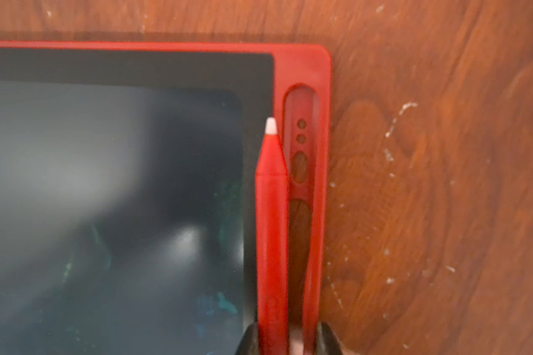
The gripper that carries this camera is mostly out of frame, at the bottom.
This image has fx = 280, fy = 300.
- how far do the fingers have to go forward to get to the writing tablet located at (x=73, y=193)
Roughly is fine.
- 2 centimetres.
- Where does the writing tablet located at (x=73, y=193) sit, left or right, with respect to the gripper?
- Left.
- Vertically, in the gripper's view, how far is the writing tablet located at (x=73, y=193) from the jaws' center line? Roughly is fine.
- Up by 4 centimetres.
